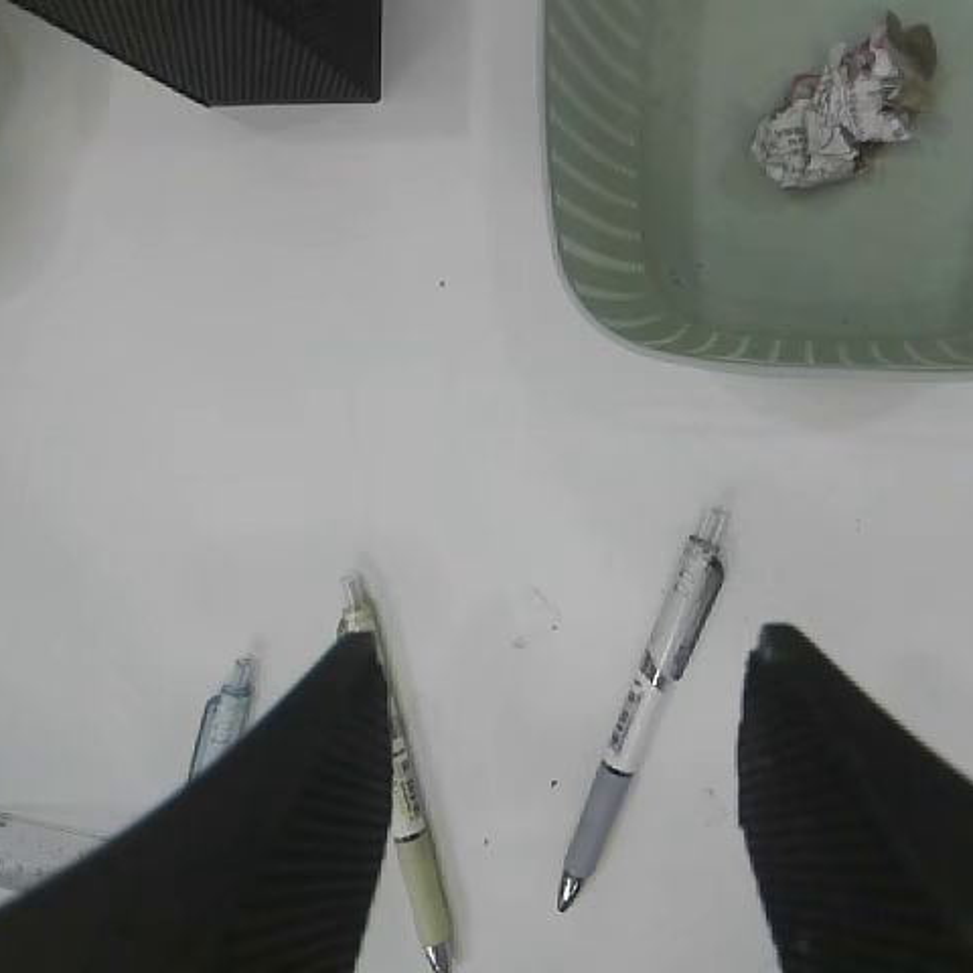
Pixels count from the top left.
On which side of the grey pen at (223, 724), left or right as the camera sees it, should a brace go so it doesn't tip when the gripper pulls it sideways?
Right.

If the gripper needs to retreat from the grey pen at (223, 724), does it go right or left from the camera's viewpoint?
Right.

